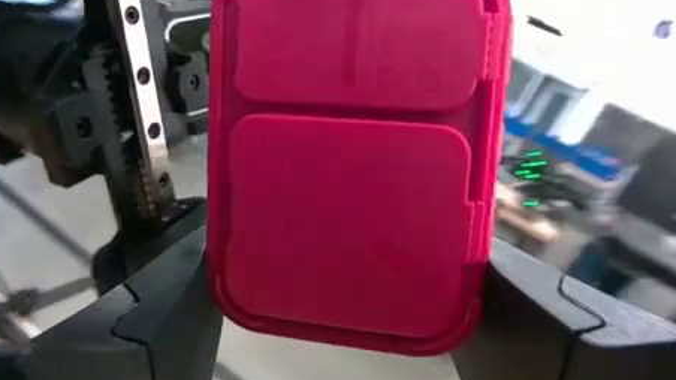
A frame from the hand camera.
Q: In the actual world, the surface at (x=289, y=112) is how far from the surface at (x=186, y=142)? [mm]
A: 146 millimetres
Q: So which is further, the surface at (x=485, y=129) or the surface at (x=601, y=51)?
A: The surface at (x=601, y=51)
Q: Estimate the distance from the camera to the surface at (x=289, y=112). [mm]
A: 79 millimetres
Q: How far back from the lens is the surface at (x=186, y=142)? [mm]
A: 212 millimetres
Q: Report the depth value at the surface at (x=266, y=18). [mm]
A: 76 millimetres
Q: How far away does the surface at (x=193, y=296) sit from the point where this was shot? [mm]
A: 76 millimetres
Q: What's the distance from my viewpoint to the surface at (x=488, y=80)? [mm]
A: 78 millimetres
